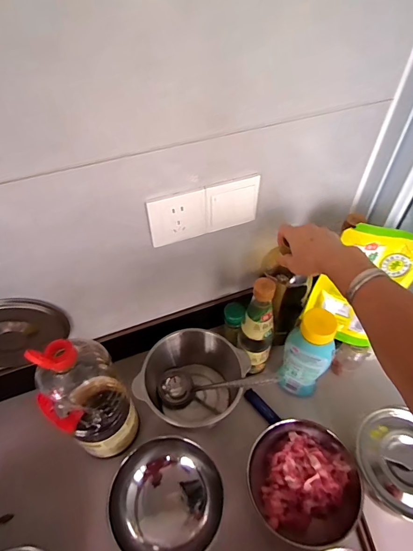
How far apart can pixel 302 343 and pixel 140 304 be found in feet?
0.904

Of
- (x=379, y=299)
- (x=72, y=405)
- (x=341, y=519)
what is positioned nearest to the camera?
(x=379, y=299)

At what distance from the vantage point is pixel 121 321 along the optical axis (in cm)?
62.3

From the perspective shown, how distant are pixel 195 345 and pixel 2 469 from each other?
395 mm

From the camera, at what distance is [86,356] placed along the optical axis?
47.0 centimetres

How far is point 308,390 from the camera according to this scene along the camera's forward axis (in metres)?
0.674

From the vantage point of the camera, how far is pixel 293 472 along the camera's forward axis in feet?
1.878

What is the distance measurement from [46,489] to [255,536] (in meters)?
0.365

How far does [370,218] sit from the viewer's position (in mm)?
654

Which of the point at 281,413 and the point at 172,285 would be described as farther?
the point at 281,413

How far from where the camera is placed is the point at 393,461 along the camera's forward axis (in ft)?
1.797

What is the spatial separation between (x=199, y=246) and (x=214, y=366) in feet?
0.789

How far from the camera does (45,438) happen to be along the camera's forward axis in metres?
0.687

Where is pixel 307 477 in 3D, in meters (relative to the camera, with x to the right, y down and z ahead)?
(0.157, 0.313, 0.563)

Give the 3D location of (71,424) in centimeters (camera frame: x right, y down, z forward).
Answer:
(-19.6, 21.5, 52.6)

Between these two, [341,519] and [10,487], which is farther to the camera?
[10,487]

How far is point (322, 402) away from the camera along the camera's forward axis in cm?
69.1

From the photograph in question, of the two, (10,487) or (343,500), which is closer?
(343,500)

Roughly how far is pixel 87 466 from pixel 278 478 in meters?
0.342

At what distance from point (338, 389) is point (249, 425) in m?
0.186

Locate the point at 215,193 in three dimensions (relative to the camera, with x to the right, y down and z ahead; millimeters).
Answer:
(13, -117, 520)

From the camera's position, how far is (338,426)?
0.649 meters

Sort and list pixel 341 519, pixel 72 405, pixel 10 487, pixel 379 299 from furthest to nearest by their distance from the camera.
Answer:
pixel 10 487 → pixel 341 519 → pixel 72 405 → pixel 379 299
